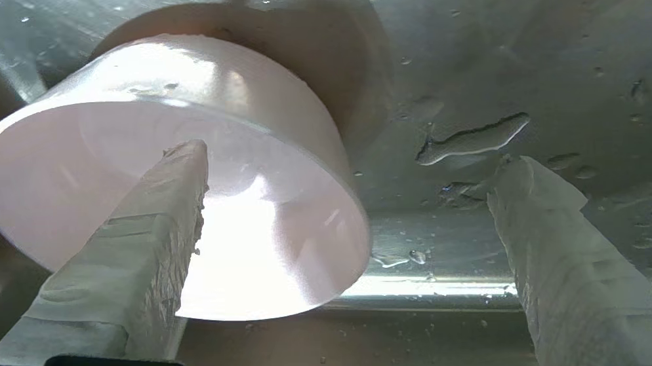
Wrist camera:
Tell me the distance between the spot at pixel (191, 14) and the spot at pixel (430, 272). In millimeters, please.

around 162mm

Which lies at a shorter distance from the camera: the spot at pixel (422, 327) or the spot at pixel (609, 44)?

the spot at pixel (609, 44)

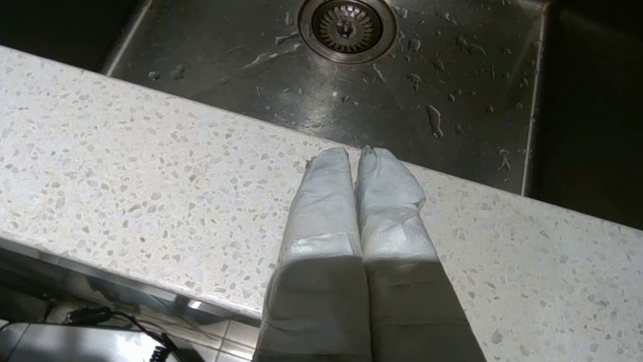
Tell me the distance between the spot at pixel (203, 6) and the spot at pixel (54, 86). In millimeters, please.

around 376mm

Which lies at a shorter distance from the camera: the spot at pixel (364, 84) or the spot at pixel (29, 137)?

the spot at pixel (29, 137)

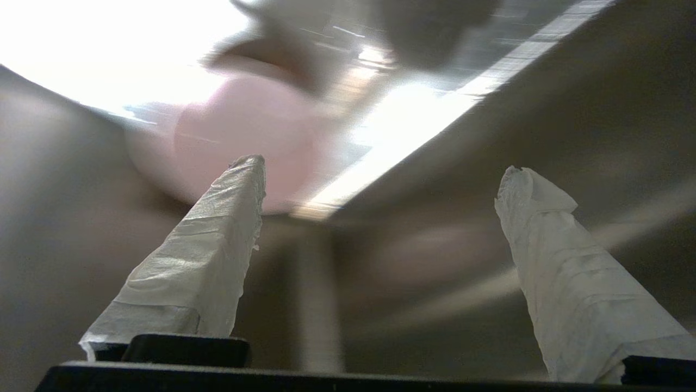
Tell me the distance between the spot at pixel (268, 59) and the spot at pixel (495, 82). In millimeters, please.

around 175mm

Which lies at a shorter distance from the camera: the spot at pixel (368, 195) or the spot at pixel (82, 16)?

the spot at pixel (82, 16)

